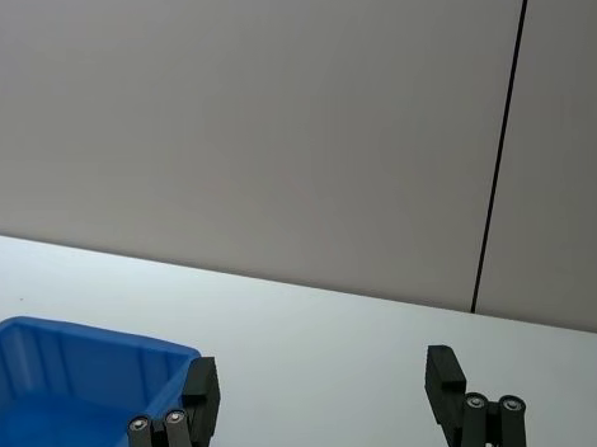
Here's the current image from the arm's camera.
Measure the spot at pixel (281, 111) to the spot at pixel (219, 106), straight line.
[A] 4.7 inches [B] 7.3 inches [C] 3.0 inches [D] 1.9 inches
C
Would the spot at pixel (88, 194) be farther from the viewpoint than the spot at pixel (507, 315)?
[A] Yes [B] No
A
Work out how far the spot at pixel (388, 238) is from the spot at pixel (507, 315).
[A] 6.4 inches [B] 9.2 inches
A
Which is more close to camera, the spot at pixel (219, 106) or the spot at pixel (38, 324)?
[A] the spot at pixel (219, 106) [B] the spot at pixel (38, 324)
B
